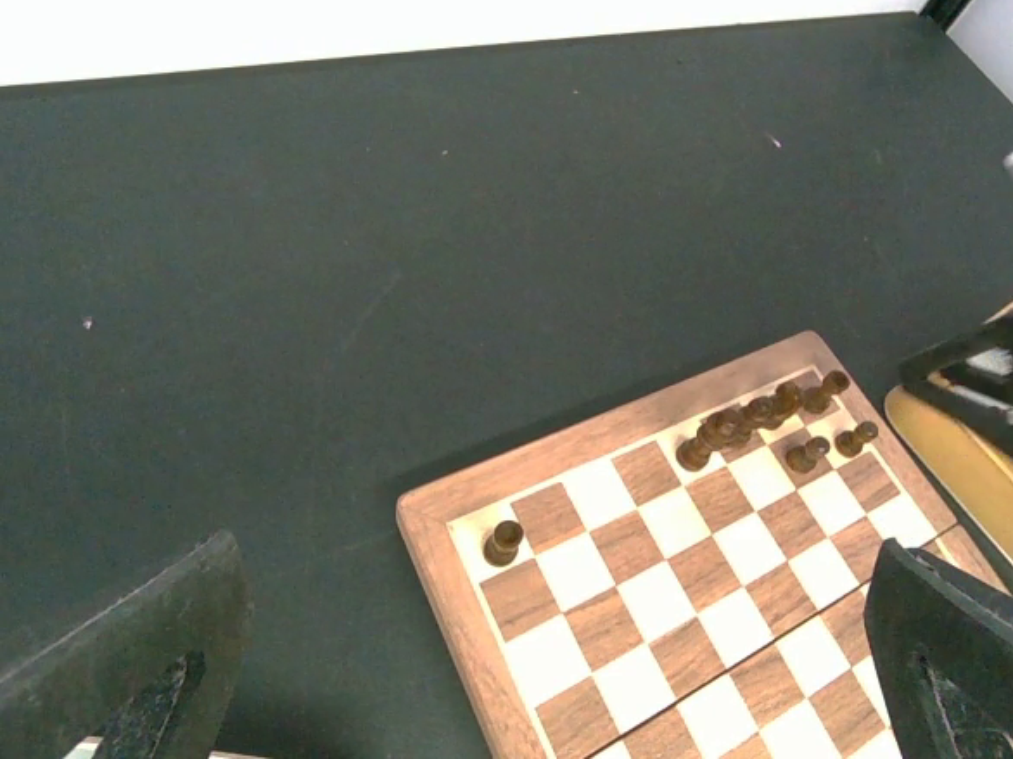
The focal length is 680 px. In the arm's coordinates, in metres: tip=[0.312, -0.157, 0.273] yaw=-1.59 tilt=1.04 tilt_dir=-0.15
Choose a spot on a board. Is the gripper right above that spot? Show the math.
Board: pixel (675, 611)
Spot straight below the gripper: (445, 721)
Error right in the picture ≈ 0.107 m
Error up in the picture ≈ 0.050 m
Picture right, in the arm's axes = (cos(yaw), sin(yaw)) = (cos(-1.59), sin(-1.59)) = (-0.019, -1.000)
Picture up, in the arm's axes = (-sin(yaw), cos(yaw)) = (1.000, -0.019)
Move = error right × picture right + error up × picture up = 0.107 × (-0.019, -1.000) + 0.050 × (1.000, -0.019) = (0.048, -0.108) m
Goal = tip + move = (0.312, -0.157) + (0.048, -0.108) = (0.360, -0.265) m
Distance to move = √(0.048² + (-0.108)²) = 0.118 m
Lined up (within 0.02 m)? 0.118 ≥ 0.02, so no
